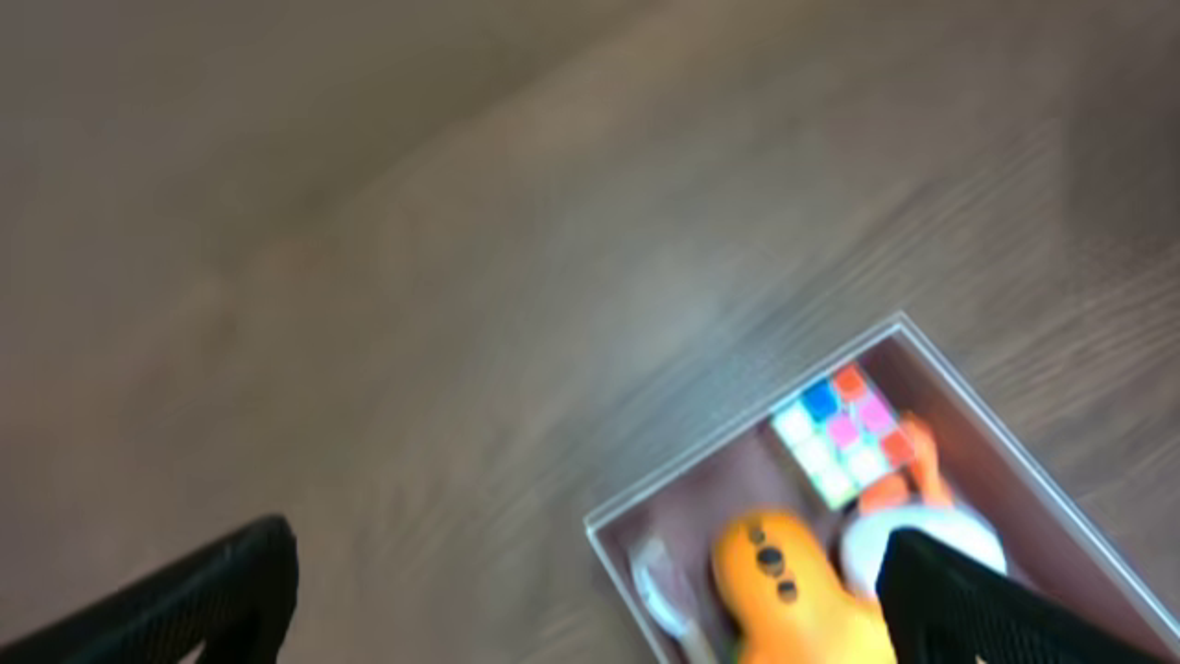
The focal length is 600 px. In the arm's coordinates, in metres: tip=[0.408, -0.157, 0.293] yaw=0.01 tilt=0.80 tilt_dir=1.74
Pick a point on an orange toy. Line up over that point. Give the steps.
Orange toy: at (808, 624)
Going straight down, the gripper lands at: (665, 542)
Gap right in the picture ≈ 0.070 m
Gap up in the picture ≈ -0.038 m
Picture right, in the arm's axes = (cos(yaw), sin(yaw)) = (cos(0.01), sin(0.01)) = (1.000, 0.010)
Picture up, in the arm's axes = (-sin(yaw), cos(yaw)) = (-0.010, 1.000)
Move = gap right × picture right + gap up × picture up = 0.070 × (1.000, 0.010) + (-0.038) × (-0.010, 1.000) = (0.070, -0.037) m
New position = tip + move = (0.408, -0.157) + (0.070, -0.037) = (0.478, -0.194) m
Distance to move = √(0.070² + (-0.037)²) = 0.079 m
Lined up before moving (within 0.02 m)? 0.079 ≥ 0.02, so no
